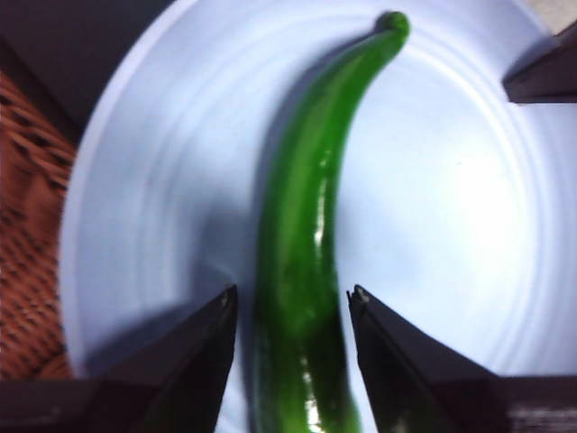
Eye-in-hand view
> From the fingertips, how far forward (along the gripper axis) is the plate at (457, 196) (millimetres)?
About 64 mm along the axis.
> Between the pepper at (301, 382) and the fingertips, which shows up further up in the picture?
In the picture, the fingertips appear further up.
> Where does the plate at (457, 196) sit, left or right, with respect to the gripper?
The answer is right.
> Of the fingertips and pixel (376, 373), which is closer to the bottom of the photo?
Pixel (376, 373) is nearer the bottom of the photo than the fingertips.
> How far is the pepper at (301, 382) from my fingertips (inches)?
1.0 in in a straight line.
